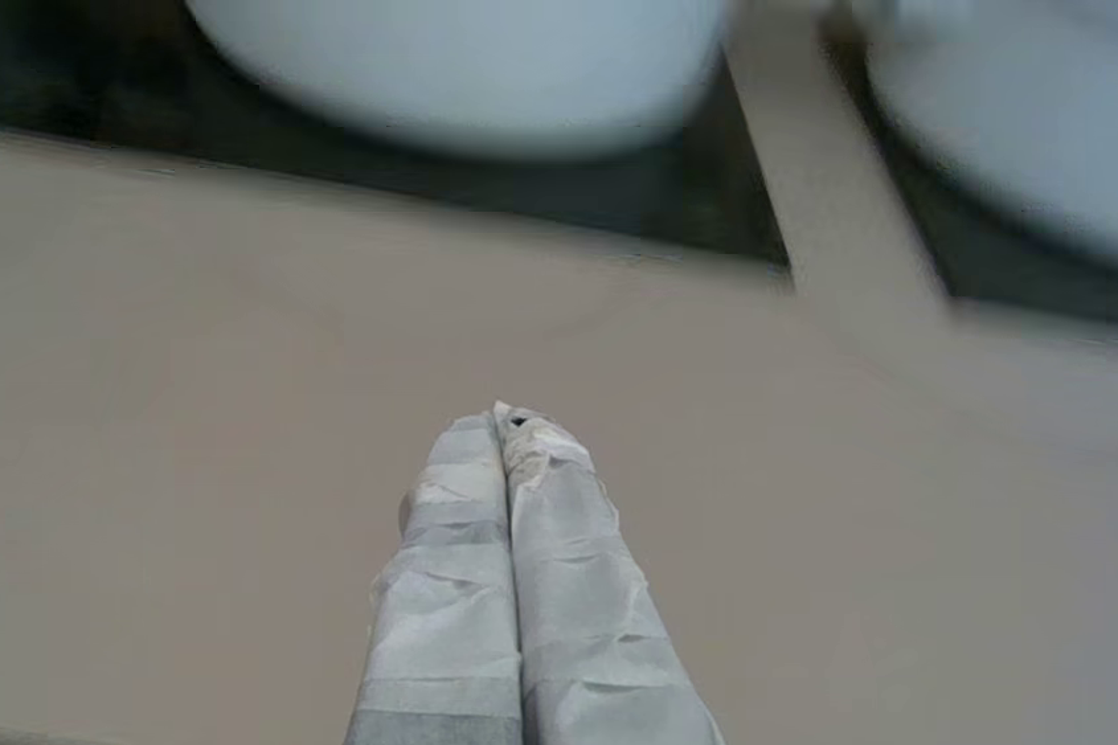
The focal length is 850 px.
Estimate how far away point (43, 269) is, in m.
0.298
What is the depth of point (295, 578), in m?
0.234
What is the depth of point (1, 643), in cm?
21.7
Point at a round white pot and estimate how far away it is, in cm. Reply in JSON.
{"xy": [478, 77], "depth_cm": 37.9}
